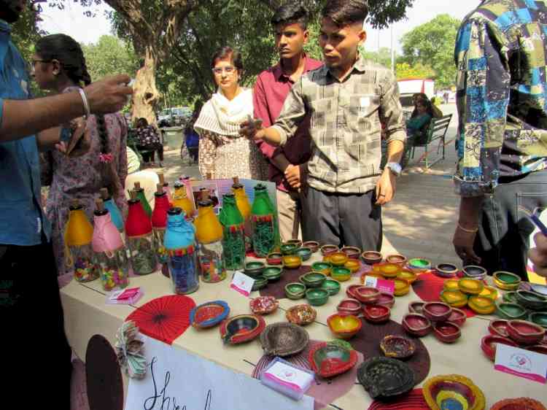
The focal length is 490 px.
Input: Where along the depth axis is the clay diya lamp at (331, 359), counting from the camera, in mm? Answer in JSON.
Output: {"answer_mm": 1074}
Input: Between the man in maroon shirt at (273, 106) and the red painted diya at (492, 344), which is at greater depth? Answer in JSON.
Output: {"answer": "man in maroon shirt"}
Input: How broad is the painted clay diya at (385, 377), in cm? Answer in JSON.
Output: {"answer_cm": 11.6}
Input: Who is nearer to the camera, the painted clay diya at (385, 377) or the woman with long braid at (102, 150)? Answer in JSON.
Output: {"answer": "painted clay diya"}
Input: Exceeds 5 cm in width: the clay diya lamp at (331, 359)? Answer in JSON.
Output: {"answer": true}
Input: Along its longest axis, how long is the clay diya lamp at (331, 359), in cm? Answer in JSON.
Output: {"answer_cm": 10.7}
